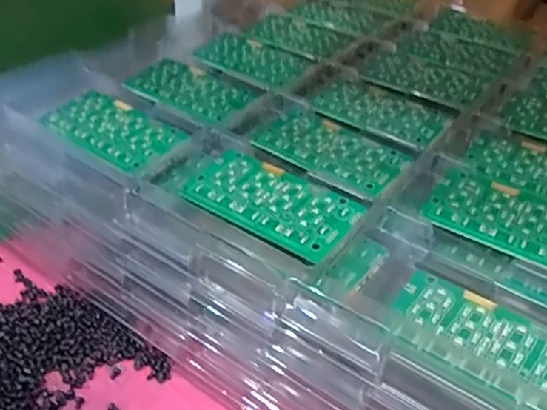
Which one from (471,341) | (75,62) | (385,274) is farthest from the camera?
(75,62)

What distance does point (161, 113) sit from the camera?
0.36m

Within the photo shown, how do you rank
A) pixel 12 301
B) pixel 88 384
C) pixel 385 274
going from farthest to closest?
pixel 12 301
pixel 88 384
pixel 385 274

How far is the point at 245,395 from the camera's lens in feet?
0.96

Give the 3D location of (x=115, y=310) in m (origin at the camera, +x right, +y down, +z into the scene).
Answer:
(-0.101, 0.068, 0.358)

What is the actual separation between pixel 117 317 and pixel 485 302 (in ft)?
0.72

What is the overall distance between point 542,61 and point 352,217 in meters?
0.30

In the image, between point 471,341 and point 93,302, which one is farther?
point 93,302

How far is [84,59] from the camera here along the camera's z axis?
1.310ft

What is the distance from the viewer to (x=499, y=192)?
0.32 meters

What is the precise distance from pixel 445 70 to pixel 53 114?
0.30 m

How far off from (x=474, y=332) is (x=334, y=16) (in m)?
0.36

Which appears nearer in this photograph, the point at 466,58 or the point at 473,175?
the point at 473,175

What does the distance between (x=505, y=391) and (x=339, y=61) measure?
29.0cm

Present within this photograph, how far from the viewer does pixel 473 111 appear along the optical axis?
398 mm

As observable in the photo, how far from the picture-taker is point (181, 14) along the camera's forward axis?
57.7 cm

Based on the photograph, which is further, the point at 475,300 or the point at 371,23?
the point at 371,23

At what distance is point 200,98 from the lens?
0.39 m

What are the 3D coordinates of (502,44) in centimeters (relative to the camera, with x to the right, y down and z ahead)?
(20.6, -14.5, 50.4)

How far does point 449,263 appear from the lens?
11.65 inches

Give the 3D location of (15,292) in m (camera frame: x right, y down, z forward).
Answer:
(-0.167, 0.057, 0.361)

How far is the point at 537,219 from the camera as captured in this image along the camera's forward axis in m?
0.30
